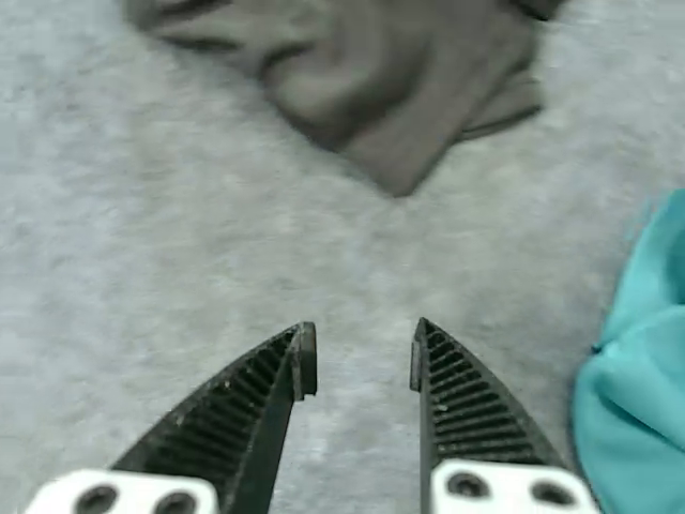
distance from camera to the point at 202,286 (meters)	0.212
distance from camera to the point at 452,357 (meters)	0.117
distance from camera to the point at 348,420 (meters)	0.209
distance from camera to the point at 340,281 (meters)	0.212
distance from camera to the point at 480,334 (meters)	0.210
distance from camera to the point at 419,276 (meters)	0.211
